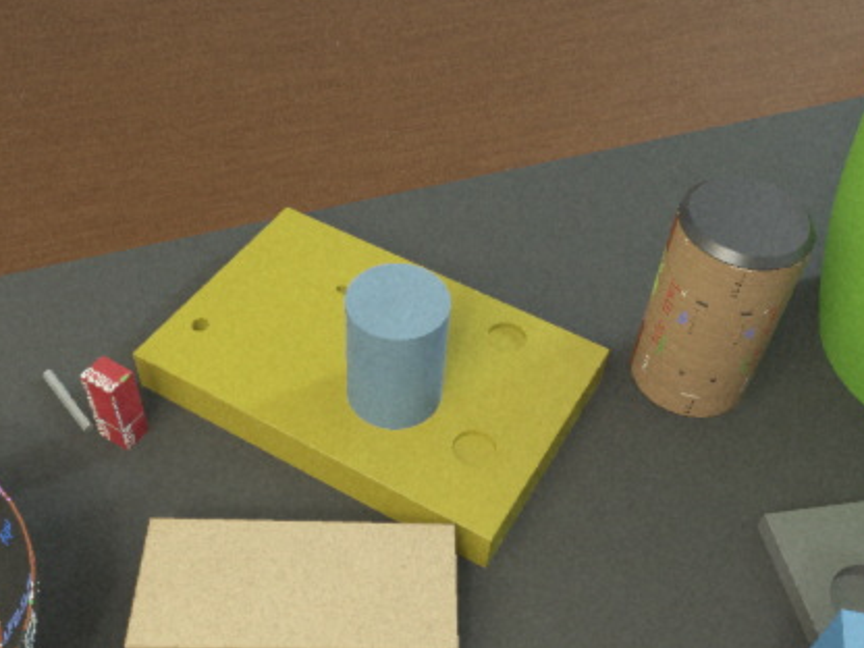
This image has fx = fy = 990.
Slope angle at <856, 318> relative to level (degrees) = 78 deg
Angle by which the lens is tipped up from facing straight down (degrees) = 43 deg
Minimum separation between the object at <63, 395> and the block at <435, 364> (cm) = 3 centimeters
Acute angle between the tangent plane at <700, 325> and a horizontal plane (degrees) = 90 deg
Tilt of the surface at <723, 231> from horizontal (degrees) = 0 deg
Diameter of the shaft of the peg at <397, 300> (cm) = 5 centimeters
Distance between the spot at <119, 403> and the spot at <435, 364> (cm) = 16 centimeters
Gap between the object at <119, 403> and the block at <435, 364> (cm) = 2 centimeters
